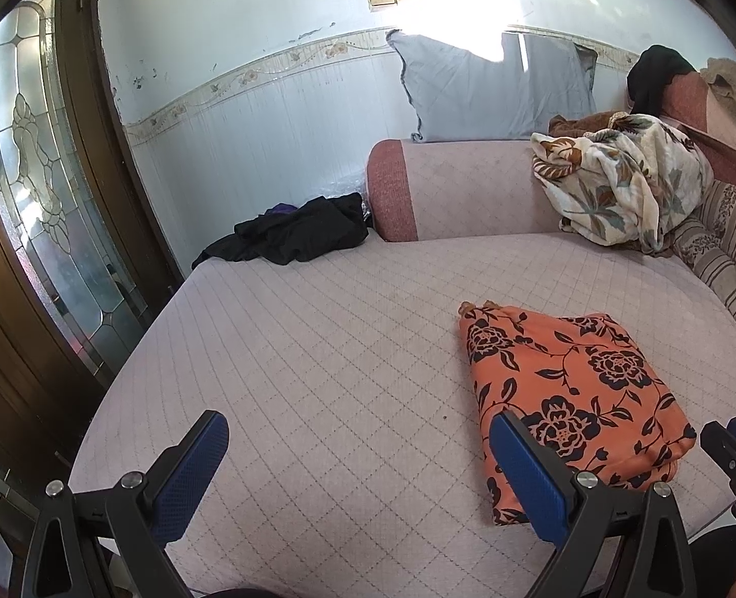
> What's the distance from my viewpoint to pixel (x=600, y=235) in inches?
approx. 21.7 inches
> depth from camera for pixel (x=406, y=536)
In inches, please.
approx. 8.9 inches
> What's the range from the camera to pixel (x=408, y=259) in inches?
approx. 26.2 inches
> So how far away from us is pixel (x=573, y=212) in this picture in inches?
approx. 23.2 inches
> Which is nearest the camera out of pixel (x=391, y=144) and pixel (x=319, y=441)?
pixel (x=319, y=441)
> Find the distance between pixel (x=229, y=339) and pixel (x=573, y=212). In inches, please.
approx. 30.6 inches
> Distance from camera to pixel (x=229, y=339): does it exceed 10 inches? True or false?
true
